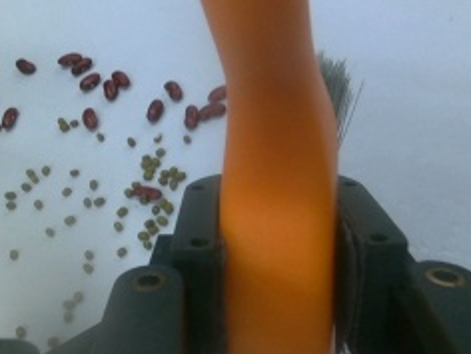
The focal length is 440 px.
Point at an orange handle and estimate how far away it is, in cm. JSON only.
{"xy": [280, 167], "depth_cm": 8.4}
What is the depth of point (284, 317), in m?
0.080
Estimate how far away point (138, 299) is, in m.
0.066
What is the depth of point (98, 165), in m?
0.249
